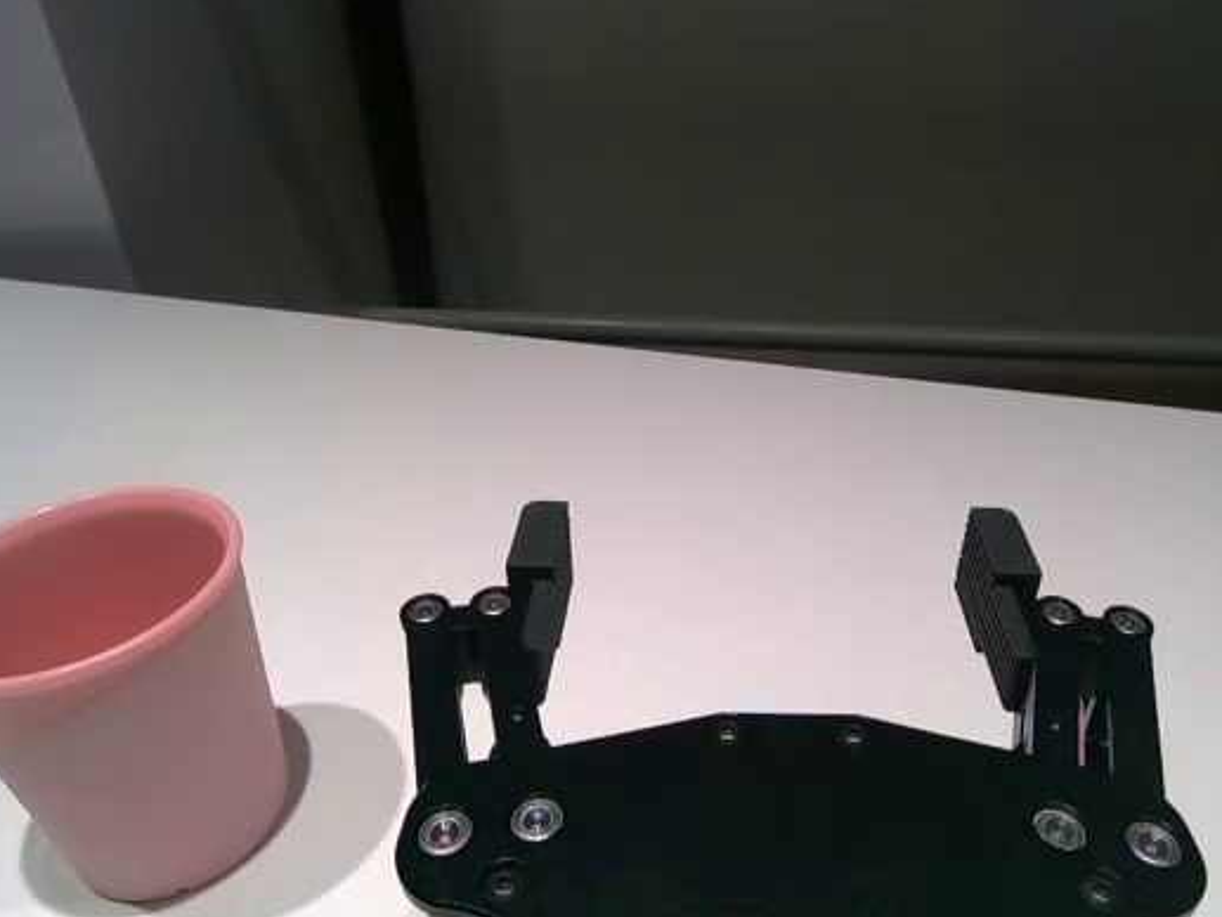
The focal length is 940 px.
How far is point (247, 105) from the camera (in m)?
0.74
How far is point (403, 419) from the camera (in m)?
0.43
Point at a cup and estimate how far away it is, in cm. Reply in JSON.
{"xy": [102, 665], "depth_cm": 18.6}
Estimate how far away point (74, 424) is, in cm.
42.6
